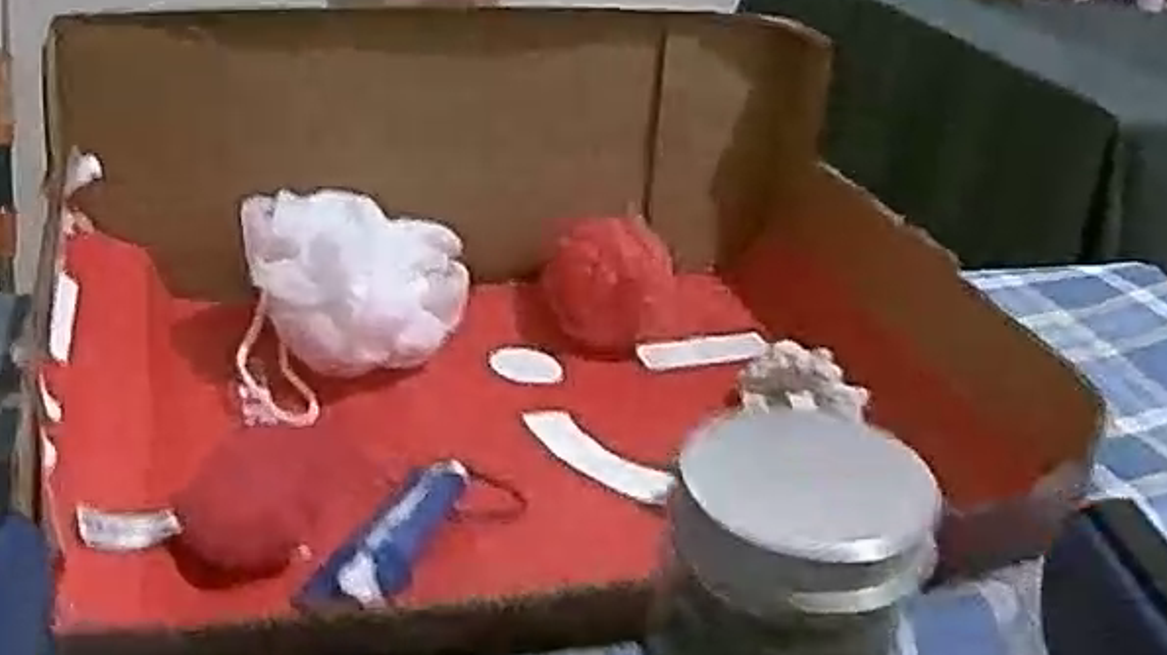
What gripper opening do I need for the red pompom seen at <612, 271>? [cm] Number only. 5.9
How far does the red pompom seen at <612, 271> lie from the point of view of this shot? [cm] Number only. 51.9
